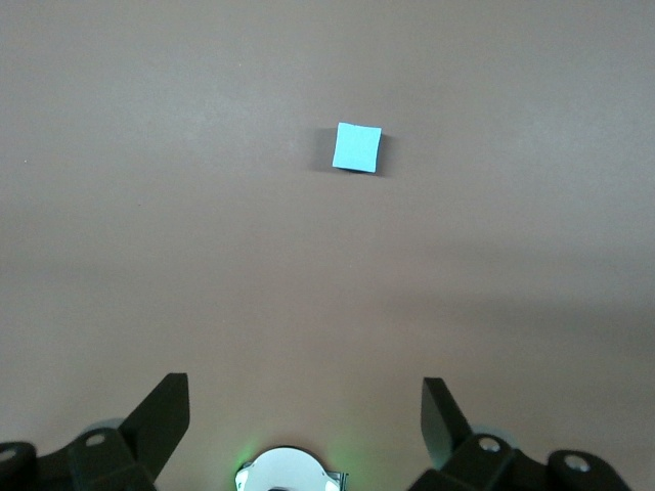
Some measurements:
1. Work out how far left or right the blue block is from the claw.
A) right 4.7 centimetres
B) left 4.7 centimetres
A
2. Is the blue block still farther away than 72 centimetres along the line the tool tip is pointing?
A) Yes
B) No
B
